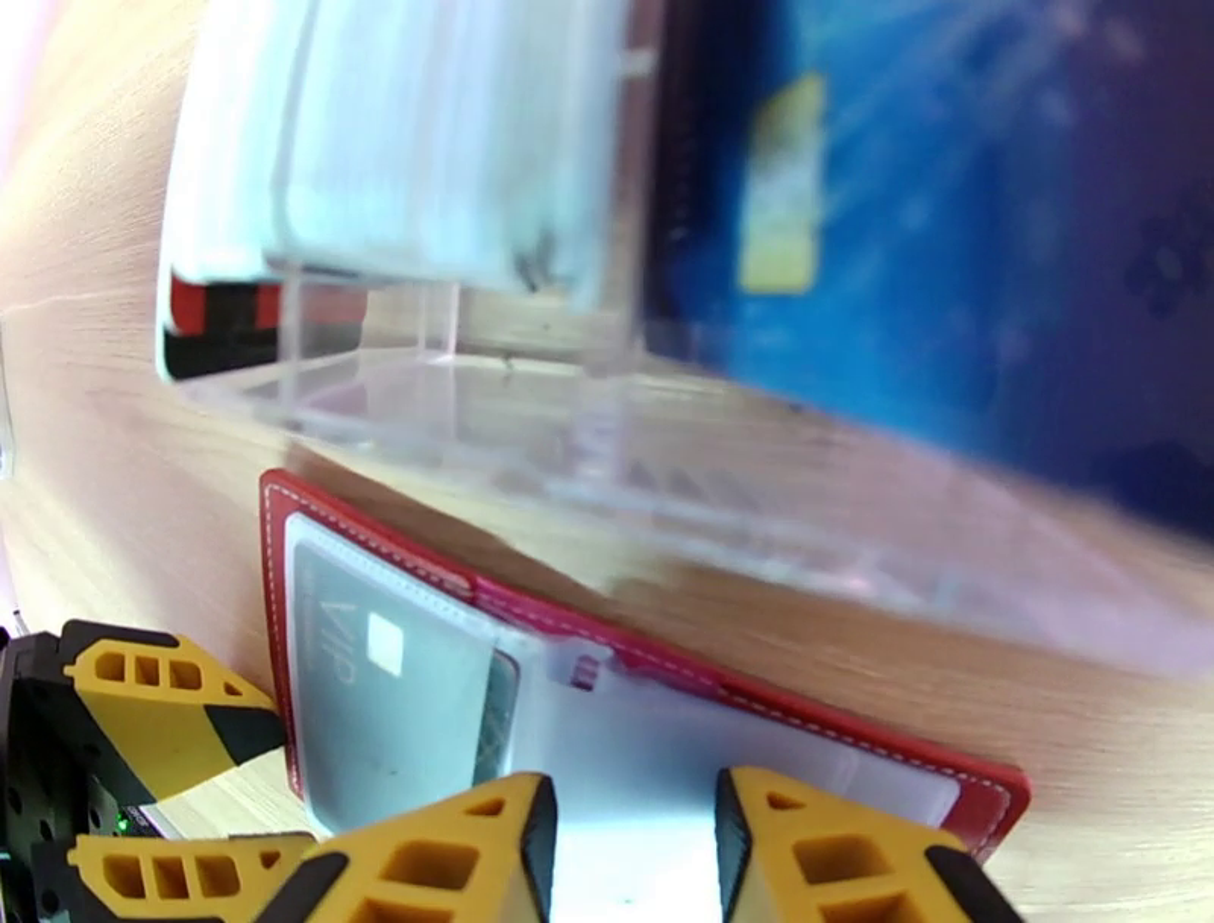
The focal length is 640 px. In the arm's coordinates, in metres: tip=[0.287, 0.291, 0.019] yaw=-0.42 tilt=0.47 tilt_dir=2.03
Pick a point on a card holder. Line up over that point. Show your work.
Card holder: at (639, 644)
Spot straight below the gripper: (654, 775)
Gap right in the picture ≈ -0.005 m
Gap up in the picture ≈ 0.021 m
Picture right, in the arm's axes = (cos(yaw), sin(yaw)) = (cos(-0.42), sin(-0.42)) = (0.913, -0.408)
Picture up, in the arm's axes = (-sin(yaw), cos(yaw)) = (0.408, 0.913)
Move = gap right × picture right + gap up × picture up = -0.005 × (0.913, -0.408) + 0.021 × (0.408, 0.913) = (0.004, 0.021) m
Target = tip + move = (0.287, 0.291) + (0.004, 0.021) = (0.291, 0.312) m
Length of the move = √(0.004² + 0.021²) = 0.021 m
Lined up to begin with (within 0.02 m)? 0.021 ≥ 0.02, so no
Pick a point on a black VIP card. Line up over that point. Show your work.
Black VIP card: at (378, 697)
Spot straight below the gripper: (654, 775)
Gap right in the picture ≈ -0.058 m
Gap up in the picture ≈ 0.002 m
Picture right, in the arm's axes = (cos(yaw), sin(yaw)) = (cos(-0.42), sin(-0.42)) = (0.913, -0.408)
Picture up, in the arm's axes = (-sin(yaw), cos(yaw)) = (0.408, 0.913)
Move = gap right × picture right + gap up × picture up = -0.058 × (0.913, -0.408) + 0.002 × (0.408, 0.913) = (-0.052, 0.025) m
Target = tip + move = (0.287, 0.291) + (-0.052, 0.025) = (0.235, 0.316) m
Length of the move = √((-0.052)² + 0.025²) = 0.058 m
Lined up to begin with (within 0.02 m)? 0.058 ≥ 0.02, so no
